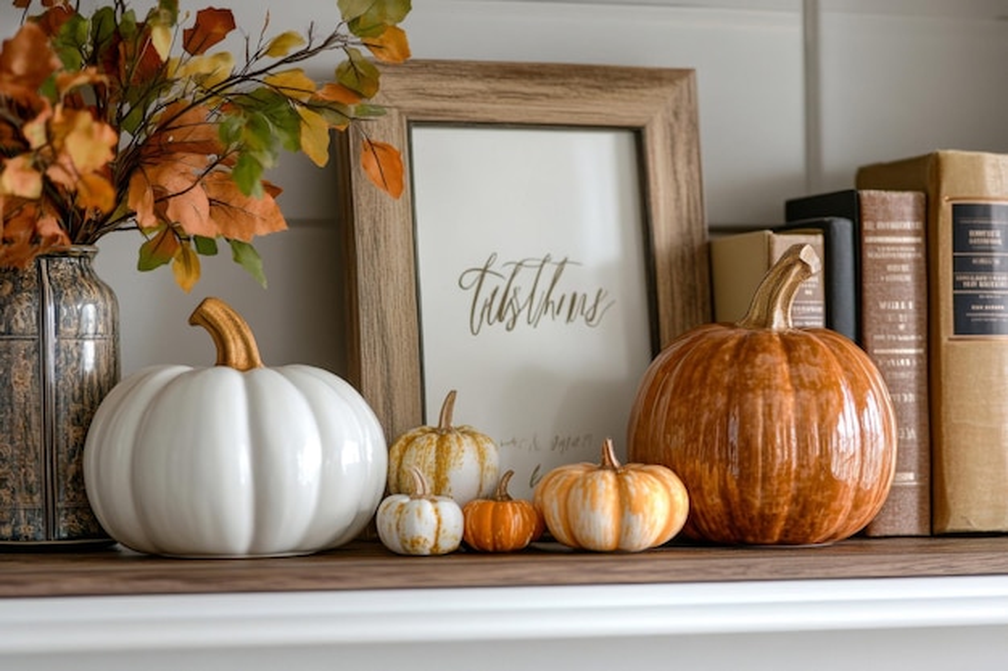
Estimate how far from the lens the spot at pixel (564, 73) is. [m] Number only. 1.451
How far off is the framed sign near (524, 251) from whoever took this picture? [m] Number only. 1.437
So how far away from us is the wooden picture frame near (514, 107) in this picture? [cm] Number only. 144.1
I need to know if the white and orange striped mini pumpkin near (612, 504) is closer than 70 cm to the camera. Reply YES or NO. NO
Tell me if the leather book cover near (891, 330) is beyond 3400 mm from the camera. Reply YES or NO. NO
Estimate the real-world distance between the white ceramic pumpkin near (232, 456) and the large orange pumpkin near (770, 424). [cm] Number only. 33.0
